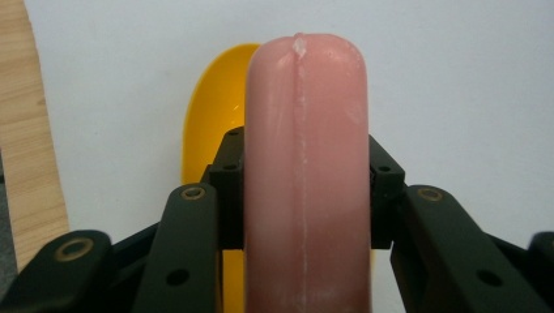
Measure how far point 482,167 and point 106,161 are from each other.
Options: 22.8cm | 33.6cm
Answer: 22.8cm
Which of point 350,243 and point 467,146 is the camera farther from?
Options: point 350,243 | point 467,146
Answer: point 467,146
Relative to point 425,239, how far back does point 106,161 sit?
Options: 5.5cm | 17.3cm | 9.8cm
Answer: 9.8cm
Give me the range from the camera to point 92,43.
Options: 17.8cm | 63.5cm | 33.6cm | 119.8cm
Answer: 17.8cm
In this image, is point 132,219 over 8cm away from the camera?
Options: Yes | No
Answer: Yes
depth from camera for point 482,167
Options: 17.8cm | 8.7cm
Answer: 17.8cm
